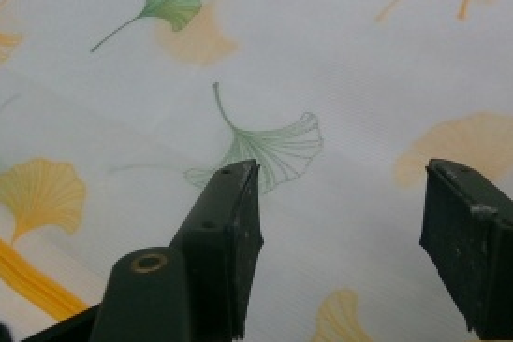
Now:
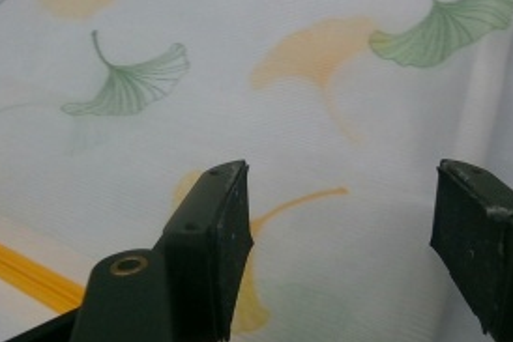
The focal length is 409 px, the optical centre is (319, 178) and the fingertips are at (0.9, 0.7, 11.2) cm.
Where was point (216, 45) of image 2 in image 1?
[354, 124]
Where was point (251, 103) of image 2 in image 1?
[397, 203]
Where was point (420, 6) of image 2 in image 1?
out of view
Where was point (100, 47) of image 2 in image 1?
[222, 104]
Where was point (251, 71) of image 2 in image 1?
[394, 162]
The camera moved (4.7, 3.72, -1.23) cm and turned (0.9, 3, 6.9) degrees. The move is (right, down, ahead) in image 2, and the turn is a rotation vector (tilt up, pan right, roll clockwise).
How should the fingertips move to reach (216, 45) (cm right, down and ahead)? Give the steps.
Match in image 1: (354, 124)
Lens distortion: small
Corrected for the turn = (354, 124) rotated by (-0.9, -3, -6.9) degrees = (326, 128)
Shift in x = 326 - 216 = 110 px
Pixels from centre = 326 - 319 = 7 px
Depth = (focal length * move right - pixels from centre * move ahead) / shift = (409 * 4.7 - 7 * (-1.23)) / 110 = (1922.3 - (-8.61)) / 110 = 1930.91 / 110 = 17.6 cm
Right of the camera = (x - centre x) * depth / focal length = (216 - 319) * 17.6 / 409 = -4.4 cm
Down from the camera = (y - centre y) * depth / focal length = (45 - 178) * 17.6 / 409 = -5.7 cm
From the fingertips = (right, down, depth) - fingertips = (-4.4, -5.7, 17.6) - (0.9, 0.7, 11.2) = (-5.3, -6.4, 6.4) cm
Would the fingertips close on that exact spot? no
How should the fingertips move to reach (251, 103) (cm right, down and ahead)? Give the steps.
Match in image 1: (397, 203)
Lens distortion: small
Corrected for the turn = (397, 203) rotated by (-0.9, -3, -6.9) degrees = (378, 201)
Shift in x = 378 - 251 = 127 px
Pixels from centre = 378 - 319 = 59 px
Depth = (focal length * move right - pixels from centre * move ahead) / shift = (409 * 4.7 - 59 * (-1.23)) / 127 = (1922.3 - (-72.57)) / 127 = 1994.87 / 127 = 15.7 cm
Right of the camera = (x - centre x) * depth / focal length = (251 - 319) * 15.7 / 409 = -2.6 cm
Down from the camera = (y - centre y) * depth / focal length = (103 - 178) * 15.7 / 409 = -2.9 cm
From the fingertips = (right, down, depth) - fingertips = (-2.6, -2.9, 15.7) - (0.9, 0.7, 11.2) = (-3.5, -3.6, 4.5) cm
Would the fingertips close on that exact spot? no
